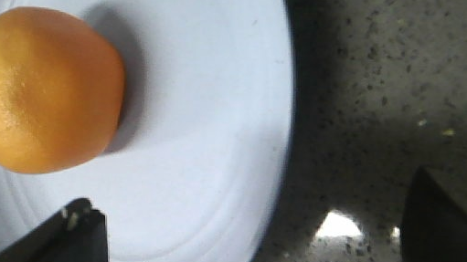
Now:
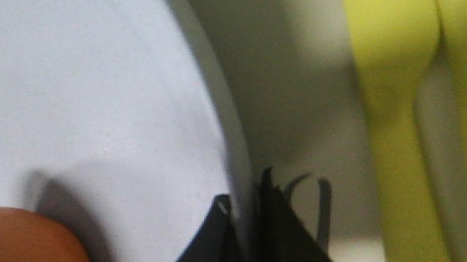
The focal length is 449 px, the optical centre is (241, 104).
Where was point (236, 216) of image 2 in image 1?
on the gripper
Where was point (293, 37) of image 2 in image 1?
out of view
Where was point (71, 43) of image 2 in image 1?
out of view
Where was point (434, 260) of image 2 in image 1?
out of view
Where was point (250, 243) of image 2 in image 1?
on the gripper
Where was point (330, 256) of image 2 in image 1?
out of view
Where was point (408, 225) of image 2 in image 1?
out of view
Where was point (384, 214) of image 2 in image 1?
out of view
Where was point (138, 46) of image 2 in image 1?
out of view
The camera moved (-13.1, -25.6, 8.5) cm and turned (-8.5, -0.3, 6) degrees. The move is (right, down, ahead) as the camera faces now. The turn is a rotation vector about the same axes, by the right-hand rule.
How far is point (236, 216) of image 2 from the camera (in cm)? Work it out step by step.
Match in image 1: it moves with the camera, so can't triangulate
Estimated depth: about 9.9 cm
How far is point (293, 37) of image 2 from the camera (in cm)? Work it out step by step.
Match in image 1: out of view, so can't triangulate
Estimated depth: about 13.0 cm
